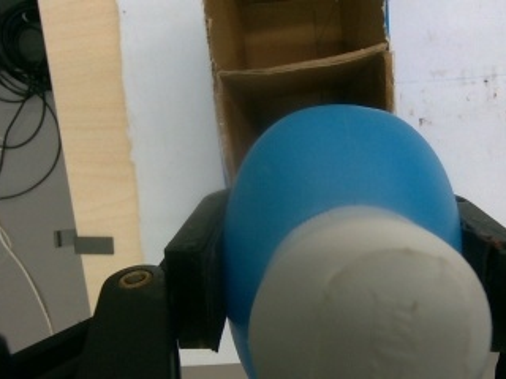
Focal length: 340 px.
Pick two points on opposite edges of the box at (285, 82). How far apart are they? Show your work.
Real size ≈ 9.7 cm
Opposite edges: (215, 91), (391, 70)
Size in the image = √((391 − 215)² + (91 − 70)²) = 177 px
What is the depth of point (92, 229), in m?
0.385
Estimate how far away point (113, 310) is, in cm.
6.0
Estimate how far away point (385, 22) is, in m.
0.184
